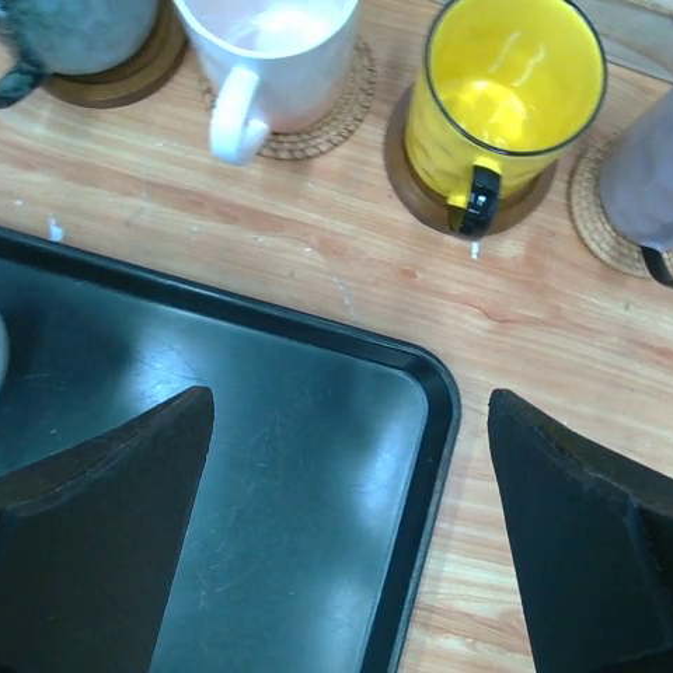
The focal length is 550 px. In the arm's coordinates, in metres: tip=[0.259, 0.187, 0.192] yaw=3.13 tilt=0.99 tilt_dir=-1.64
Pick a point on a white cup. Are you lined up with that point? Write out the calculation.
White cup: at (278, 56)
Spot straight below the gripper: (333, 402)
Offset right in the picture: about -0.030 m
Offset up in the picture: about 0.154 m
Picture right, in the arm's axes = (cos(yaw), sin(yaw)) = (cos(3.13), sin(3.13)) = (-1.000, 0.012)
Picture up, in the arm's axes = (-sin(yaw), cos(yaw)) = (-0.012, -1.000)
Move = offset right * picture right + offset up * picture up = -0.030 * (-1.000, 0.012) + 0.154 * (-0.012, -1.000) = (0.028, -0.154) m
Goal = tip + move = (0.259, 0.187) + (0.028, -0.154) = (0.287, 0.033) m
Length of the move = sqrt(0.028^2 + (-0.154)^2) = 0.157 m
Lined up (within 0.02 m)? 0.157 >= 0.02, so no
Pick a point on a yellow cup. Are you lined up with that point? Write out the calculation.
Yellow cup: at (511, 80)
Spot straight below the gripper: (333, 402)
Offset right in the picture: about 0.098 m
Offset up in the picture: about 0.186 m
Picture right, in the arm's axes = (cos(yaw), sin(yaw)) = (cos(3.13), sin(3.13)) = (-1.000, 0.012)
Picture up, in the arm's axes = (-sin(yaw), cos(yaw)) = (-0.012, -1.000)
Move = offset right * picture right + offset up * picture up = 0.098 * (-1.000, 0.012) + 0.186 * (-0.012, -1.000) = (-0.100, -0.185) m
Goal = tip + move = (0.259, 0.187) + (-0.100, -0.185) = (0.159, 0.002) m
Length of the move = sqrt((-0.100)^2 + (-0.185)^2) = 0.210 m
Lined up (within 0.02 m)? 0.210 >= 0.02, so no
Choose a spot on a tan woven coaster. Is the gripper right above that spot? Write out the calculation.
Tan woven coaster: at (337, 126)
Spot straight below the gripper: (333, 402)
Offset right in the picture: about -0.001 m
Offset up in the picture: about 0.169 m
Picture right, in the arm's axes = (cos(yaw), sin(yaw)) = (cos(3.13), sin(3.13)) = (-1.000, 0.012)
Picture up, in the arm's axes = (-sin(yaw), cos(yaw)) = (-0.012, -1.000)
Move = offset right * picture right + offset up * picture up = -0.001 * (-1.000, 0.012) + 0.169 * (-0.012, -1.000) = (-0.001, -0.169) m
Goal = tip + move = (0.259, 0.187) + (-0.001, -0.169) = (0.258, 0.018) m
Length of the move = sqrt((-0.001)^2 + (-0.169)^2) = 0.169 m
Lined up (within 0.02 m)? 0.169 >= 0.02, so no
